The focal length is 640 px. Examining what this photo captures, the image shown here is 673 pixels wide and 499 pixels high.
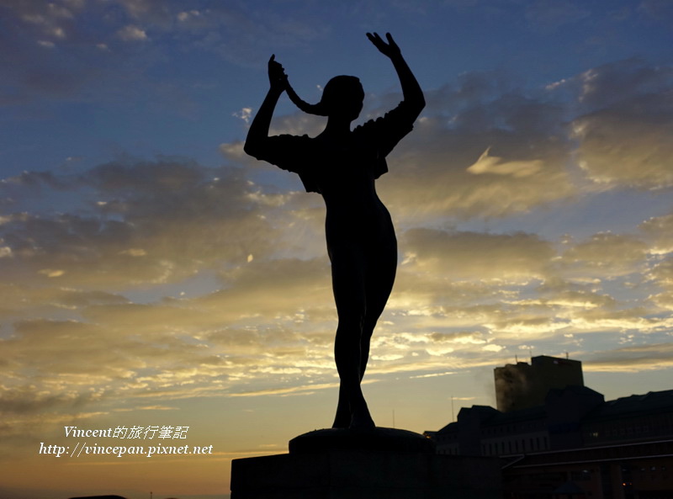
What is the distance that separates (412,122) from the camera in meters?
6.64

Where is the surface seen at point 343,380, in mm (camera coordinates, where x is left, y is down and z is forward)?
(-64, 1168, 5730)

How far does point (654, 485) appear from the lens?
46250mm

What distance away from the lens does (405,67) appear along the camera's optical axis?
662 centimetres

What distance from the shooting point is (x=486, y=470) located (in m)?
5.57

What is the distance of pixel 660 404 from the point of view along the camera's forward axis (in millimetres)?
78562

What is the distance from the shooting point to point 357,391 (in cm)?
561

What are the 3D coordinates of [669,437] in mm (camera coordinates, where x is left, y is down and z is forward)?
(-38134, 21502, 73812)

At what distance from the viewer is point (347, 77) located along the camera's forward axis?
261 inches

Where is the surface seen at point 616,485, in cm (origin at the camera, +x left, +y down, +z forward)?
(-1731, 1457, 3984)

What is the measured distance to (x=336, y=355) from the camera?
5785 mm

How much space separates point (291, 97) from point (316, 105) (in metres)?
0.29

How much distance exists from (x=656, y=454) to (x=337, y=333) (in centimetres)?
3696

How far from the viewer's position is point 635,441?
3029 inches
